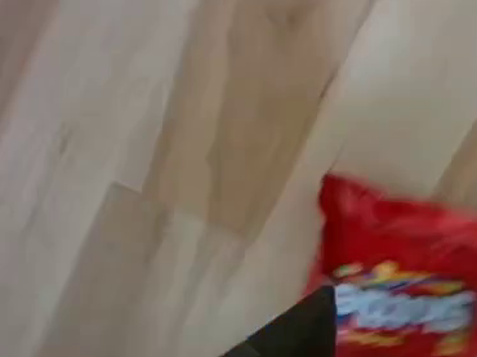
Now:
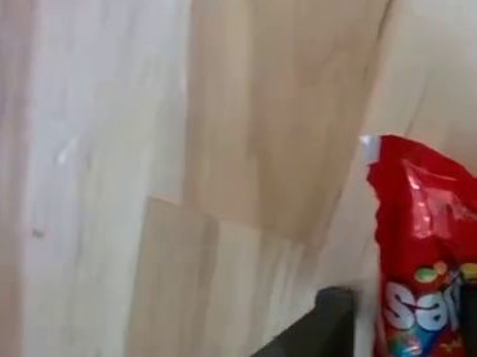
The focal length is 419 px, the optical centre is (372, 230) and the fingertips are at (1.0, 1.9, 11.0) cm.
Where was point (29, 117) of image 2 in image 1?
[15, 102]
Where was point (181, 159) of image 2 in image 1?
[149, 157]
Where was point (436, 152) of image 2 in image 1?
[360, 184]
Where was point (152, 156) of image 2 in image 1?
[124, 151]
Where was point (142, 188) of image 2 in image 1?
[109, 175]
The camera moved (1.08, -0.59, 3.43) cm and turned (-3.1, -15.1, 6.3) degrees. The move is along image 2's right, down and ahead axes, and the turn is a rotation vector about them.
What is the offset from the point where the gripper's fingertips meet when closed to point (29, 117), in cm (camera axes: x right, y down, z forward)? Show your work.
In image 1: (15, 102)
Lens distortion: small
Without the rotation = (15, 102) rotated by (3.1, 15.1, -6.3) degrees = (160, 129)
Shift in x = 160 − 29 = 131 px
Pixels from centre = 160 − 372 = -212 px
Depth = (focal length × move right − pixels from centre × move ahead) / shift = (419 × 1.08 − (-212) × 3.43) / 131 = (452.52 − (-727.16)) / 131 = 1179.68 / 131 = 9.0 cm
Right of the camera = (x − centre x) × depth / focal length = (29 − 372) × 9.0 / 419 = -7.4 cm
Down from the camera = (y − centre y) × depth / focal length = (117 − 230) × 9.0 / 419 = -2.4 cm
Offset = (right, down, depth) − fingertips = (-7.4, -2.4, 9.0) − (1.0, 1.9, 11.0) = (-8.4, -4.3, -2.0) cm
If I closed now, would that point be between the fingertips? no
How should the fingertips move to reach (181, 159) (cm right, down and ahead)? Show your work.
In image 1: (149, 157)
Lens distortion: small
Without the rotation = (149, 157) rotated by (3.1, 15.1, -6.3) degrees = (267, 159)
Shift in x = 267 − 181 = 86 px
Pixels from centre = 267 − 372 = -105 px
Depth = (focal length × move right − pixels from centre × move ahead) / shift = (419 × 1.08 − (-105) × 3.43) / 86 = (452.52 − (-360.15)) / 86 = 812.67 / 86 = 9.4 cm
Right of the camera = (x − centre x) × depth / focal length = (181 − 372) × 9.4 / 419 = -4.3 cm
Down from the camera = (y − centre y) × depth / focal length = (159 − 230) × 9.4 / 419 = -1.6 cm
Offset = (right, down, depth) − fingertips = (-4.3, -1.6, 9.4) − (1.0, 1.9, 11.0) = (-5.3, -3.5, -1.6) cm
If I closed now, would that point be between the fingertips? no
